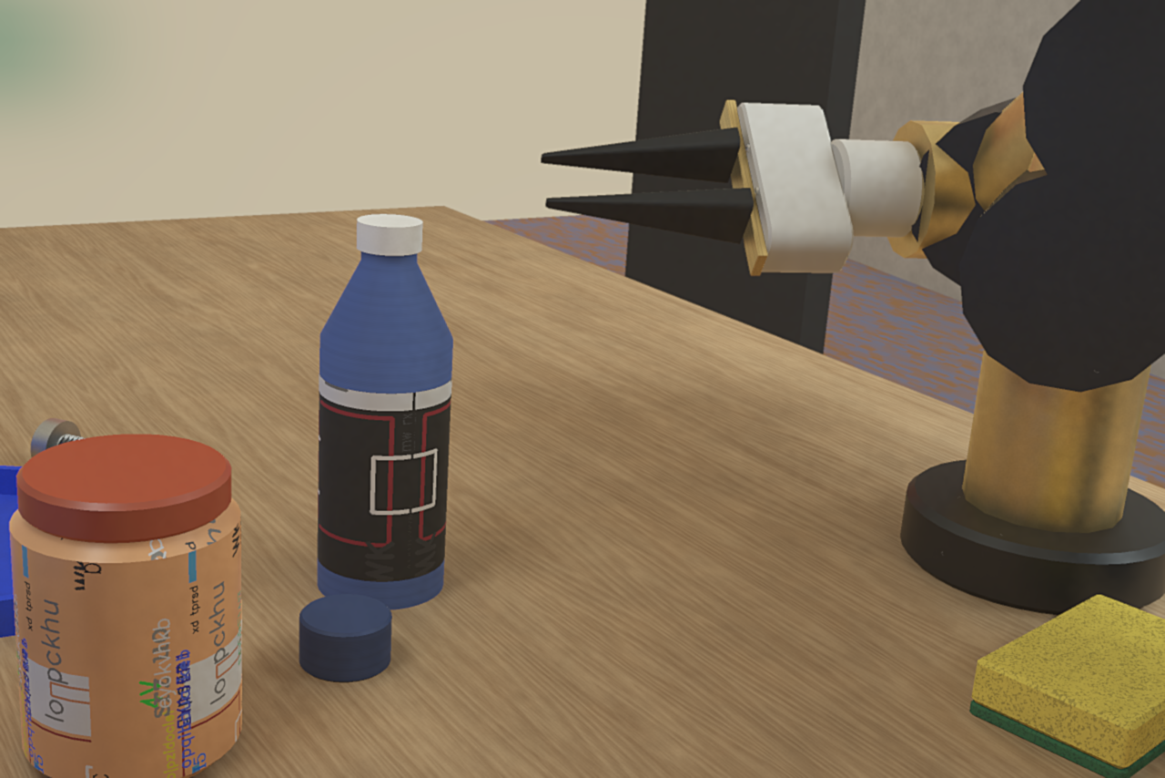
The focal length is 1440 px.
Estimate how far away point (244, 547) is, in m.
0.745
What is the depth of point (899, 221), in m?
0.868
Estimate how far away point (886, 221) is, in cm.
86.7
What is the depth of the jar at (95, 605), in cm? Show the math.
Physical size ≈ 7.9 cm
Edge pixels: (14, 606), (240, 605)
Apparent size = √((240 - 14)² + (606 - 605)²) = 226 px
Distance from the camera = focal length · physical size / apparent size = 1440 · 7.9 / 226 = 50.3 cm
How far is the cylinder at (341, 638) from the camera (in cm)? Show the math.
Physical size ≈ 3.9 cm
Edge pixels: (299, 638), (390, 638)
Apparent size = 390 - 299 = 91 px
Distance from the camera = focal length · physical size / apparent size = 1440 · 3.9 / 91 = 61.7 cm
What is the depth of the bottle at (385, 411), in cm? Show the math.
Physical size ≈ 6.1 cm
Edge pixels: (318, 410), (449, 413)
Apparent size = √((449 - 318)² + (413 - 410)²) = 131 px
Distance from the camera = focal length · physical size / apparent size = 1440 · 6.1 / 131 = 67.1 cm
